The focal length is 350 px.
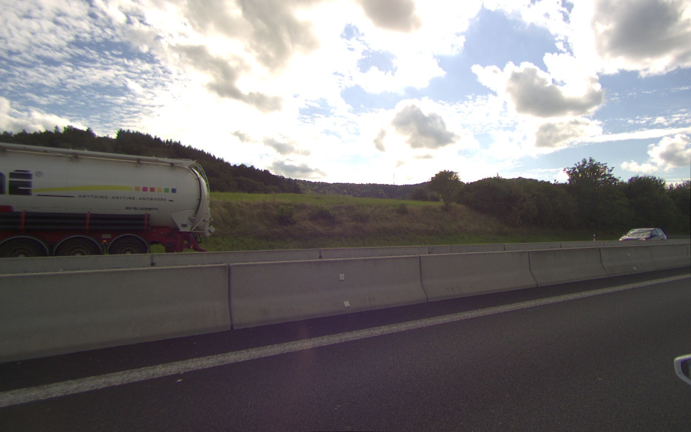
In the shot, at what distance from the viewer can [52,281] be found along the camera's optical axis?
385 centimetres

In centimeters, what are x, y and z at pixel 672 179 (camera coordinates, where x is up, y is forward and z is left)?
(804, 7617, -6970)

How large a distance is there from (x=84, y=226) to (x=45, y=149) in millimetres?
2533

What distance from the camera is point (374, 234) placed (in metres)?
29.4

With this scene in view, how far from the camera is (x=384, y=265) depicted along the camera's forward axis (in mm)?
6289

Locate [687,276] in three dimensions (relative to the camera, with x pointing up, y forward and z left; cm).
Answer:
(-156, 998, -956)

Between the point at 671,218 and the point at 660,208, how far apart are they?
4.38 metres

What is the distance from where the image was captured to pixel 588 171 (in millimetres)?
51140

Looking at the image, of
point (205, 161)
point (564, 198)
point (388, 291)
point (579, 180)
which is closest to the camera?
point (388, 291)

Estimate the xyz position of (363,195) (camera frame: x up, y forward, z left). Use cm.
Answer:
(258, 4134, -182)

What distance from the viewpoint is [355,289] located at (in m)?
5.87

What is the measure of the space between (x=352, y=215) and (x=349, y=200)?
3775 millimetres

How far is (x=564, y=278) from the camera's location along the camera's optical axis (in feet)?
30.0

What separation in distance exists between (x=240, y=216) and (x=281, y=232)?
450 inches

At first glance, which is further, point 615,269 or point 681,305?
point 615,269

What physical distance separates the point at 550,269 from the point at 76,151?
14.1 m

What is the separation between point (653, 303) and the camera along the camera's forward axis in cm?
664

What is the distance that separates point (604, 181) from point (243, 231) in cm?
5387

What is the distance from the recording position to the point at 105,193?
1128 cm

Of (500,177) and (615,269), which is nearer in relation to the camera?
(615,269)

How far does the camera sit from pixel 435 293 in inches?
263

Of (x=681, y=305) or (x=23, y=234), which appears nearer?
(x=681, y=305)

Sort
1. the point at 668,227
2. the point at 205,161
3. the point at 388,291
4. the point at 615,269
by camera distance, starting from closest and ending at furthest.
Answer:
the point at 388,291 → the point at 615,269 → the point at 205,161 → the point at 668,227
